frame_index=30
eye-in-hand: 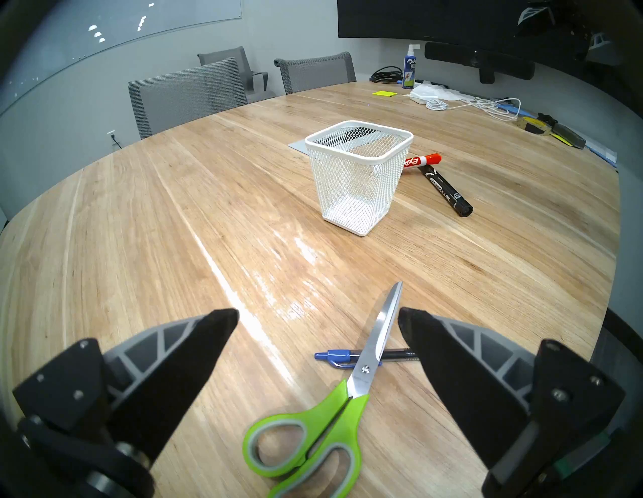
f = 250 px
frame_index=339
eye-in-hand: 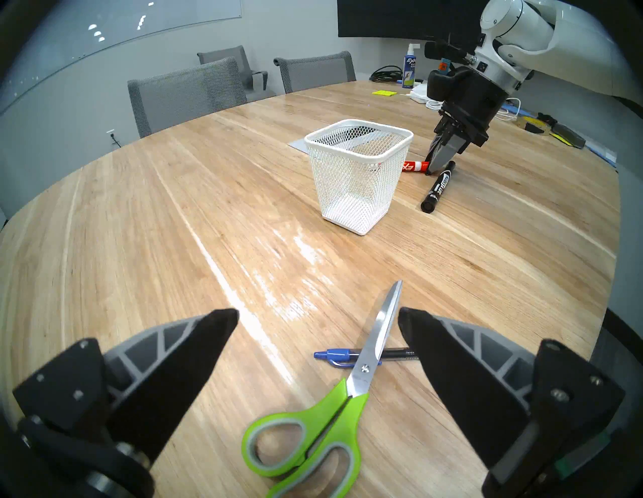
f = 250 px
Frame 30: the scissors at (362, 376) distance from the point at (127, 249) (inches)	13.7
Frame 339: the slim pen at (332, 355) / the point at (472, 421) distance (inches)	5.6
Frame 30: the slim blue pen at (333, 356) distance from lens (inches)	7.6
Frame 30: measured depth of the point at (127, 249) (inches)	12.4
